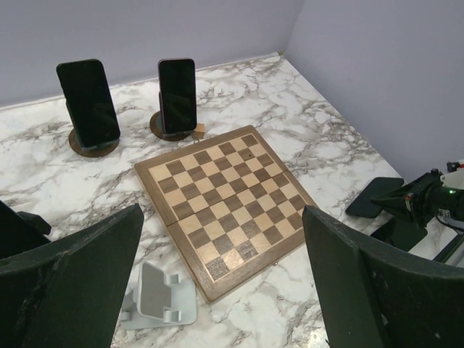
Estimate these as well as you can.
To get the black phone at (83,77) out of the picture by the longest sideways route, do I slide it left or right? right
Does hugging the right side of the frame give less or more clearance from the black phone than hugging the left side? more
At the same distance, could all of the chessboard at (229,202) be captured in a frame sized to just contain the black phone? no
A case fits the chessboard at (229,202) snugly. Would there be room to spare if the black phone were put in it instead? yes
